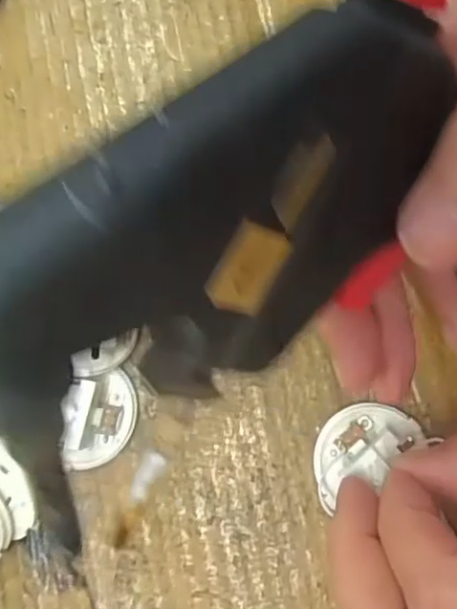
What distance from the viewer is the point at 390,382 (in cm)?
19.4

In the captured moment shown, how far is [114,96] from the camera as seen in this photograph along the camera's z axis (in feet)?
0.785

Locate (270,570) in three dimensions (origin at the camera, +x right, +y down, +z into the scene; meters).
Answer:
(0.015, 0.090, 0.220)

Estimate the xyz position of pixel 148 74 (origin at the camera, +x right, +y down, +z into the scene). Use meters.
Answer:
(-0.032, -0.093, 0.239)

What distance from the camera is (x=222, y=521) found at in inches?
8.77

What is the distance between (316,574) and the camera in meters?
0.218

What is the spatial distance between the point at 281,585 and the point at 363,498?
0.169 ft

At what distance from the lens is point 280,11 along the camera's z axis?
0.785ft

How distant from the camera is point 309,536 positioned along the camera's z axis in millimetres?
220

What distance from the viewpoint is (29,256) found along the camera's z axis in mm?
96

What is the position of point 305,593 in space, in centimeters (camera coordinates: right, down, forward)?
(2.6, 9.6, 21.8)

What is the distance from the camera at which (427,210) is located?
0.454 feet

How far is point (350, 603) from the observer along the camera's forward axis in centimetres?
16.2
